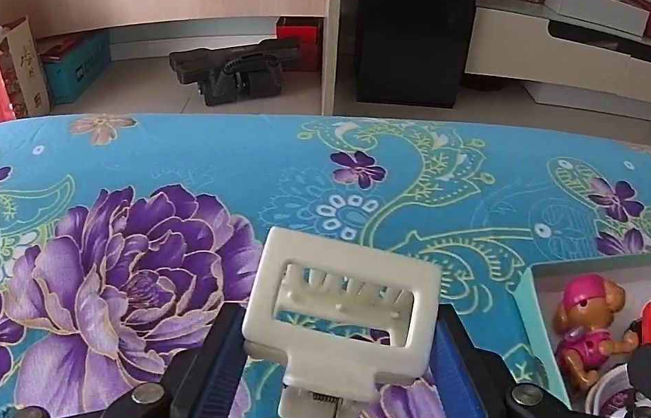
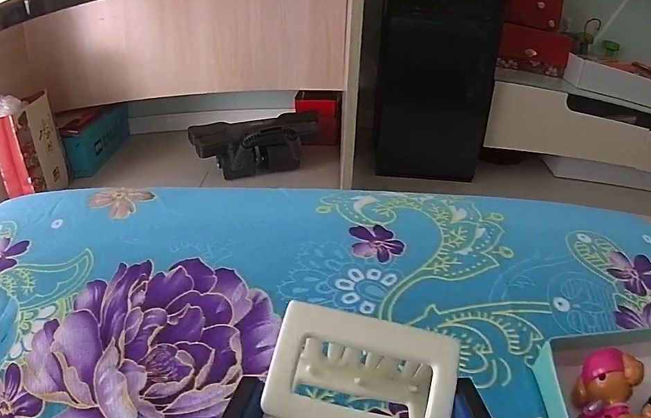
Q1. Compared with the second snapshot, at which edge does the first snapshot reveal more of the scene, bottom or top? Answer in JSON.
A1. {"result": "bottom"}

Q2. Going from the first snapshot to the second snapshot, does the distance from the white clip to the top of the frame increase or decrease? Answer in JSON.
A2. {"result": "increase"}

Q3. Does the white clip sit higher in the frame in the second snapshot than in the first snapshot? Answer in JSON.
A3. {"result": "no"}

